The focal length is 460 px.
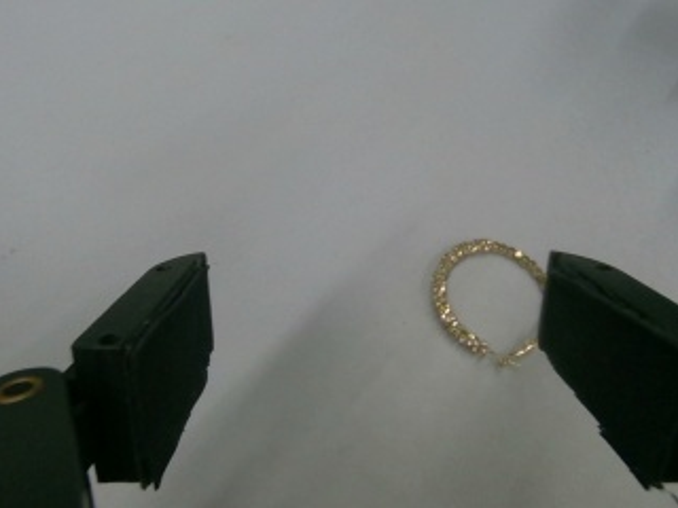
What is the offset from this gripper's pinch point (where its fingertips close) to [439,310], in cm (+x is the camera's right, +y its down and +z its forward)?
(2.7, 1.1, 4.2)

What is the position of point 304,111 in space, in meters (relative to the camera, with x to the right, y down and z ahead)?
(-0.015, -0.061, 0.197)

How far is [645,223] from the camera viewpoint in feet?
0.590

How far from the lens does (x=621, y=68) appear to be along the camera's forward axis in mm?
223

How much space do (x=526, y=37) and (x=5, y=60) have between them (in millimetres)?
246

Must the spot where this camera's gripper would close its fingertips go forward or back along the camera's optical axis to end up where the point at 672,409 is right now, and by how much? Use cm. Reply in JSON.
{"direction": "back", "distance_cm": 4.7}

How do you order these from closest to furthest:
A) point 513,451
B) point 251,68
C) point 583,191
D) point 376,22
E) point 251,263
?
point 513,451 < point 251,263 < point 583,191 < point 251,68 < point 376,22

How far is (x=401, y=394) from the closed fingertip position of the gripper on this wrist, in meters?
0.047

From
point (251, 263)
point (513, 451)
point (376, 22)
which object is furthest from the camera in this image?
point (376, 22)

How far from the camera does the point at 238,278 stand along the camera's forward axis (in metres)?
0.157

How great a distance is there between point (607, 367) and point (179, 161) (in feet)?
0.518

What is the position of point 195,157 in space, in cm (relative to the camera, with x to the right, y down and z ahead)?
(-5.7, -3.8, 18.1)

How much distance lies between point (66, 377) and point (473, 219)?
145 millimetres

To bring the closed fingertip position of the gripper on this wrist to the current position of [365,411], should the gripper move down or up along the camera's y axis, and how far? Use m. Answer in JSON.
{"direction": "down", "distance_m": 0.040}

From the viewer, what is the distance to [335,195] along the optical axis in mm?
176

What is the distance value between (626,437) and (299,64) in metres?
0.190

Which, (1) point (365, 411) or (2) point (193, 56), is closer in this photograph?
(1) point (365, 411)

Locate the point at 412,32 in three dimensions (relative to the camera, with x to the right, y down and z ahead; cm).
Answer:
(3.6, -10.9, 22.7)

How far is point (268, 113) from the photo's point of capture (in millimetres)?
195

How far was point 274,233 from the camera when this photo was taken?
0.166 metres

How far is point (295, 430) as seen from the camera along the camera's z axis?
0.135 metres

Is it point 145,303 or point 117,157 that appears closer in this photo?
point 145,303

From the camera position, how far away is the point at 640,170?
0.632 ft

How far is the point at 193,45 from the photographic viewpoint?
21.2cm

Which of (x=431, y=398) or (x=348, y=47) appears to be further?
(x=348, y=47)

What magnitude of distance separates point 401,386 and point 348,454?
0.026 metres
